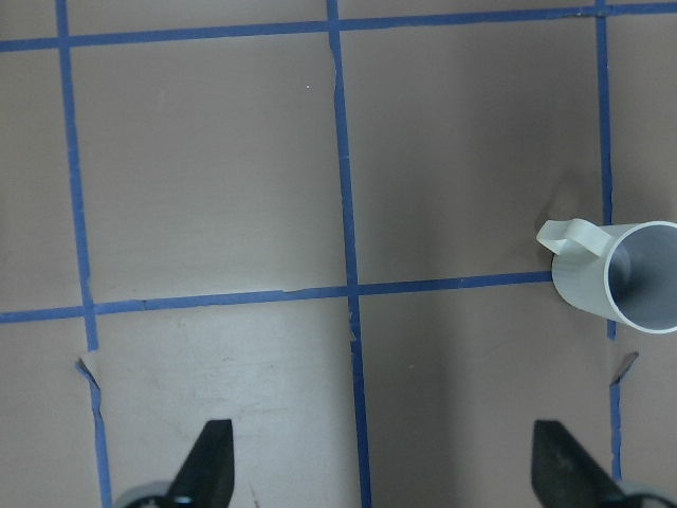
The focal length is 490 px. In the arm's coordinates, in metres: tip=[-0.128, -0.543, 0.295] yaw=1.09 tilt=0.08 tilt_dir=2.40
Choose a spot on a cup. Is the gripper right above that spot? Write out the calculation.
Cup: at (628, 291)
Going straight down, the gripper lands at: (348, 310)
Gap right in the picture ≈ 0.258 m
Gap up in the picture ≈ 0.015 m
Picture right, in the arm's axes = (cos(yaw), sin(yaw)) = (cos(1.09), sin(1.09)) = (0.462, 0.887)
Picture up, in the arm's axes = (-sin(yaw), cos(yaw)) = (-0.887, 0.462)
Move = gap right × picture right + gap up × picture up = 0.258 × (0.462, 0.887) + 0.015 × (-0.887, 0.462) = (0.106, 0.236) m
New position = tip + move = (-0.128, -0.543) + (0.106, 0.236) = (-0.022, -0.307) m
Distance to move = √(0.106² + 0.236²) = 0.259 m
Lined up (within 0.02 m)? 0.259 ≥ 0.02, so no
